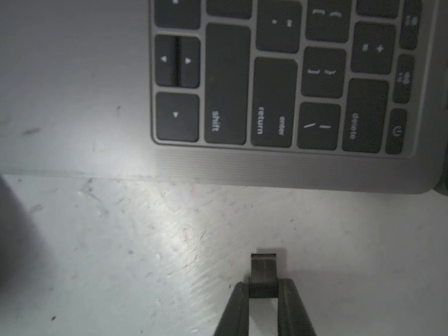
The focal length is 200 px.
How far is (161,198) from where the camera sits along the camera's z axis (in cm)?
8.8

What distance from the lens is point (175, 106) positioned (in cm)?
7.3

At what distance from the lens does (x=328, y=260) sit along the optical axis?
8.9cm

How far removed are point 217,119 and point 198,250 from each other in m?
0.056

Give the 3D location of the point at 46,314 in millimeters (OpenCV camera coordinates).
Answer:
(-82, 63, 99)

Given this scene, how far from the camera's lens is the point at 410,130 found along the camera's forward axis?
7.1 cm

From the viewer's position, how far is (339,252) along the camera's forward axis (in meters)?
0.088

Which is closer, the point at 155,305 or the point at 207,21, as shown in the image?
the point at 207,21

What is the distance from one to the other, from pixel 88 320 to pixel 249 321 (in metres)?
0.076

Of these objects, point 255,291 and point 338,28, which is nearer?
point 338,28

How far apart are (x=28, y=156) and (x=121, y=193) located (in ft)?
0.113

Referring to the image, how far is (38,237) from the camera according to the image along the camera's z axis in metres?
0.094

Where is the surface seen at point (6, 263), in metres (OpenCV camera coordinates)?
(-0.097, 0.040, 0.098)

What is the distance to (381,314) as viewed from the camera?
90 millimetres

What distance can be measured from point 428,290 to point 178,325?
4.83 inches

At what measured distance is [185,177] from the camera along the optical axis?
0.078 m

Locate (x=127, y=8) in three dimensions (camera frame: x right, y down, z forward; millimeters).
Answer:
(-32, -50, 71)

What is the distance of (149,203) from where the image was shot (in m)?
0.089

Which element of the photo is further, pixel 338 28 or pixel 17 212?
pixel 17 212

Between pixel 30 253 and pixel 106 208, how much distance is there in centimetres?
4.1

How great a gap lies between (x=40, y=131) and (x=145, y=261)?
63 mm
